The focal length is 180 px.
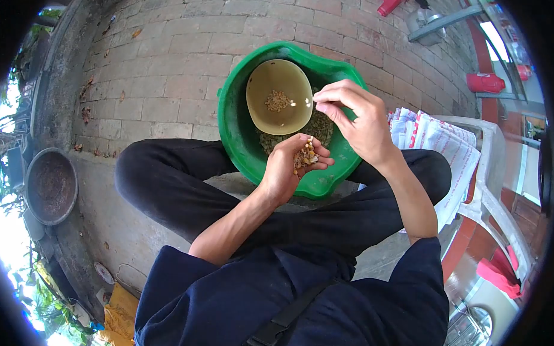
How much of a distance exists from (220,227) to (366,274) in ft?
2.896

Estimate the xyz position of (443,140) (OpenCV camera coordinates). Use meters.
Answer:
(0.488, -0.095, 0.366)

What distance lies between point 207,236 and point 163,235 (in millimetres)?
557

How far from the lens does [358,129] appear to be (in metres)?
0.217

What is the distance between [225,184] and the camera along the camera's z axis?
67.7 cm

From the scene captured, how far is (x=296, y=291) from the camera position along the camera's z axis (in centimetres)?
23.9

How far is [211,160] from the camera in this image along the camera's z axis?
475 millimetres

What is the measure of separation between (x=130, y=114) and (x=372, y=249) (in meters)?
1.316

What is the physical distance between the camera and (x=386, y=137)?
0.673 feet

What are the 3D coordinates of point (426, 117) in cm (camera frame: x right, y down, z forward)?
(45.1, -16.6, 39.7)

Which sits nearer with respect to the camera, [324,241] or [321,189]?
[324,241]

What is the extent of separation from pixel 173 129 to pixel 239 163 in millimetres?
362

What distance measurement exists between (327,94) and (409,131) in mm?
425

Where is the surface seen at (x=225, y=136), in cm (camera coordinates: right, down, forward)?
(-14.2, -10.2, 48.9)

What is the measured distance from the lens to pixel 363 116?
0.197 m

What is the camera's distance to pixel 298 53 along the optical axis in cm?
44.0

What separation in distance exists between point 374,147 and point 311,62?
0.380m

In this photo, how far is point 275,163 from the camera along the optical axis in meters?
0.279

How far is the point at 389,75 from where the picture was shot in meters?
0.632
